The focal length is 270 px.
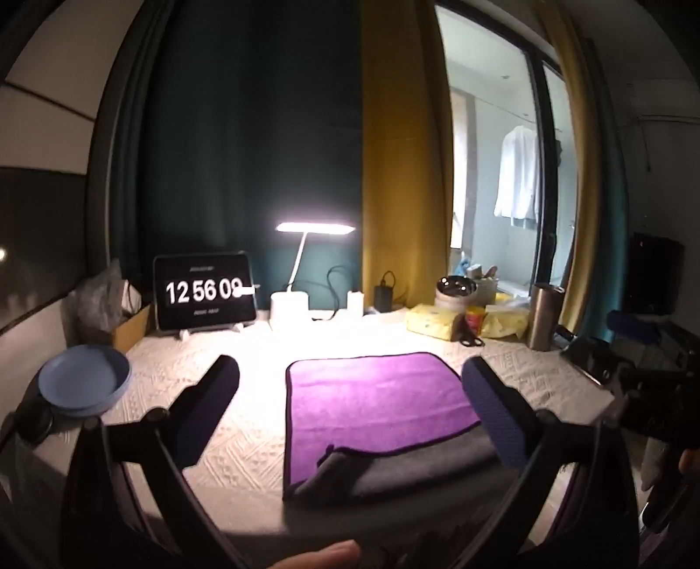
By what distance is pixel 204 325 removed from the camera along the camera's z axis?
1.792ft

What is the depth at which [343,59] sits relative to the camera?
21.20 inches

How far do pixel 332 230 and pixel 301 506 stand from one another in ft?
1.56

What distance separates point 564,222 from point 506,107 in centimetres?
140.6

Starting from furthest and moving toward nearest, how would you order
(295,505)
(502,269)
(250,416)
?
(502,269)
(250,416)
(295,505)

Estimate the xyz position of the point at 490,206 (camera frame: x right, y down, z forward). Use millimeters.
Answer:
(1429, -756, 2336)

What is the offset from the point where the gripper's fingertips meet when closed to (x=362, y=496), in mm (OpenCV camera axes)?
(14, 173, 67)

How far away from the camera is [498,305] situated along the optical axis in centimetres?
64.5

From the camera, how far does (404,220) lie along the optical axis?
2.309 ft

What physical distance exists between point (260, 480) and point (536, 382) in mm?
483

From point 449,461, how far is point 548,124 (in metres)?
1.48

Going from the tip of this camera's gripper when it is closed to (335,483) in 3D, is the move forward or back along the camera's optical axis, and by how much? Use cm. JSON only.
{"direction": "forward", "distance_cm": 7.4}

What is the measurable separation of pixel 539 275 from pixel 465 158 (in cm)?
168.0

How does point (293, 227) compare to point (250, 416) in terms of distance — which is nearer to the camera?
point (250, 416)

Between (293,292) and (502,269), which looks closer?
(293,292)

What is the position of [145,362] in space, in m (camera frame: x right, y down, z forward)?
(-0.387, 0.152, 0.386)

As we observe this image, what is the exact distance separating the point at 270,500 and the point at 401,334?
0.49m

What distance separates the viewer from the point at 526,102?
71.98 inches

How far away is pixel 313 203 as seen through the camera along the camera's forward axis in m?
0.65

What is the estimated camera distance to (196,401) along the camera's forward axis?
0.07 meters

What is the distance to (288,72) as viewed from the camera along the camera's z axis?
520 mm

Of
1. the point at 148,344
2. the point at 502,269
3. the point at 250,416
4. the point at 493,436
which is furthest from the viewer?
the point at 502,269

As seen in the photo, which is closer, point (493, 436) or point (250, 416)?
point (493, 436)

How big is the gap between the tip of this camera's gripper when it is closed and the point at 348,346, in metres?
0.44

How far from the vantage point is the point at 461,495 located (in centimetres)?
19.9

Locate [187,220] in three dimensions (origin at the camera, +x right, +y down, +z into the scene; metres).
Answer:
(-0.406, -0.157, 0.578)

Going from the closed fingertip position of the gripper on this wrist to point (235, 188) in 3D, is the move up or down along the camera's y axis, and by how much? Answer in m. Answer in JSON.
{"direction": "up", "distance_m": 0.271}
